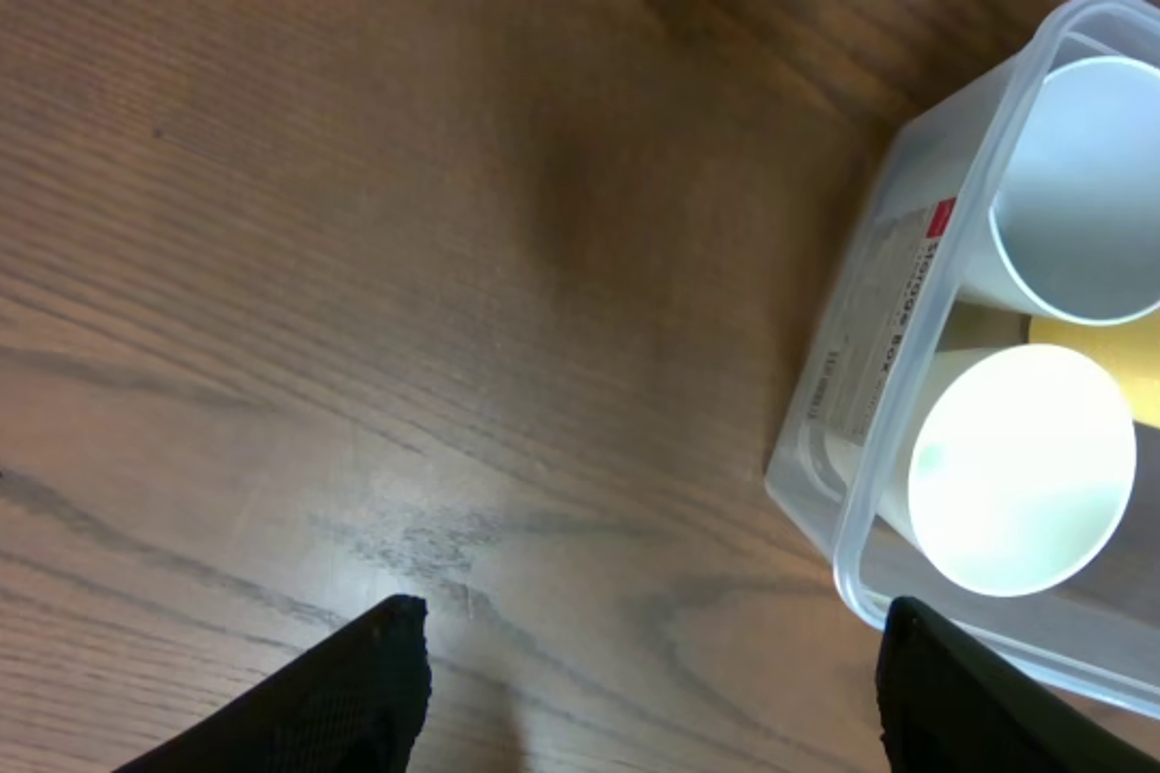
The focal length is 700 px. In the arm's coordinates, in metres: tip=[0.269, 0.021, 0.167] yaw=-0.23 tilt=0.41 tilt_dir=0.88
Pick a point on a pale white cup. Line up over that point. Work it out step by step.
Pale white cup: pixel (1012, 475)
Spot straight below the gripper: (552, 434)
Offset right in the picture ≈ 0.135 m
Offset up in the picture ≈ -0.002 m
Picture right, in the arm's axes = (cos(yaw), sin(yaw)) = (cos(-0.23), sin(-0.23)) = (0.974, -0.228)
Picture up, in the arm's axes = (-sin(yaw), cos(yaw)) = (0.228, 0.974)
Move = offset right × picture right + offset up × picture up = 0.135 × (0.974, -0.228) + (-0.002) × (0.228, 0.974) = (0.131, -0.033) m
Target = tip + move = (0.269, 0.021) + (0.131, -0.033) = (0.400, -0.012) m
Length of the move = √(0.131² + (-0.033)²) = 0.135 m
Lined up already (within 0.02 m)? 0.135 ≥ 0.02, so no
